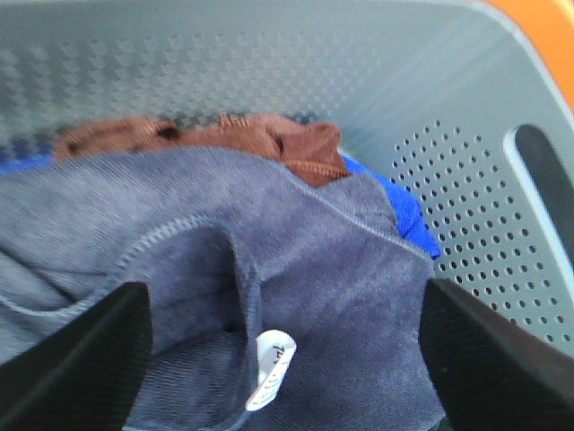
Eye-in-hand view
How far should you strafe to line up with the grey perforated basket at [466, 225]? A rough figure will do. -> 12cm right
What's the distance between the gripper's fingertips and the blue cloth at [408, 216]? A rough figure will do. -> 22cm
Break down the path from the hand to the brown cloth at [261, 138] into its three gripper-frame parts. A rough figure will do. -> 1cm left; 1cm up; 16cm forward
Are the gripper and the greyish-lavender towel at [225, 270] aligned to within 3cm? -> Nope
i need the depth for the grey perforated basket at [466, 225]
A rough figure will do. -> 30cm
If the gripper moves 5cm in the direction it points, is it still short of the greyish-lavender towel at [225, 270], or not? -> Yep
